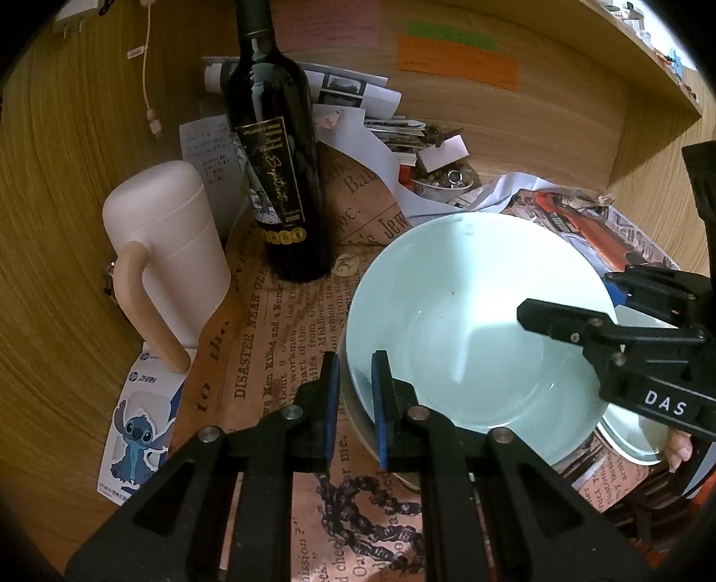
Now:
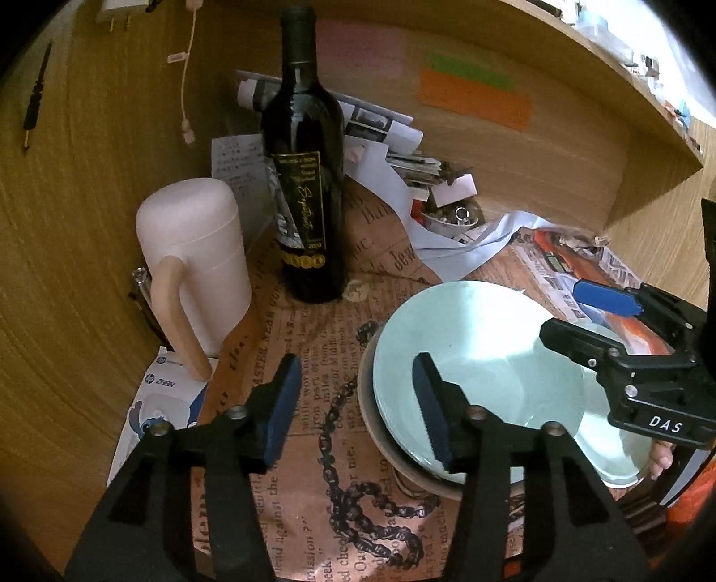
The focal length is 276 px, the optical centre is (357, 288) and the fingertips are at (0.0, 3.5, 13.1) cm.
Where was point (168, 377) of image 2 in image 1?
[151, 373]
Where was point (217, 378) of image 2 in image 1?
[197, 370]
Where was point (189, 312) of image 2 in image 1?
[159, 300]
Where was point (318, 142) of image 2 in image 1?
[284, 110]
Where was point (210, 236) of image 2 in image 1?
[171, 216]
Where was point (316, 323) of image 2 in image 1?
[304, 302]
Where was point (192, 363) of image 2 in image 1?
[166, 354]
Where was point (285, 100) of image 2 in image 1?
[244, 71]
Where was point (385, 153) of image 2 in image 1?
[363, 118]
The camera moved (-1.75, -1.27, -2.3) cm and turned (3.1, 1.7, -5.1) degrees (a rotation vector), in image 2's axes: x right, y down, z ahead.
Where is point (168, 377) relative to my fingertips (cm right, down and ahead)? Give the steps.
Same point in image 1: (151, 373)
Lens distortion: too large to triangulate
Estimated depth ≈ 17.8 cm
Right of the camera ≈ -15.5 cm
Down from the camera ≈ 7.3 cm
From the fingertips = (right, down, depth) − fingertips = (-15.5, 7.3, 17.8) − (0.0, 3.5, 13.1) = (-15.5, 3.8, 4.7) cm
Is that point where the fingertips would close? no
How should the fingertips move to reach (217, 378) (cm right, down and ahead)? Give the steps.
Same point in image 1: (197, 370)
Lens distortion: too large to triangulate
Estimated depth ≈ 18.4 cm
Right of the camera ≈ -10.8 cm
Down from the camera ≈ 6.9 cm
From the fingertips = (right, down, depth) − fingertips = (-10.8, 6.9, 18.4) − (0.0, 3.5, 13.1) = (-10.8, 3.4, 5.3) cm
Is that point where the fingertips would close? no
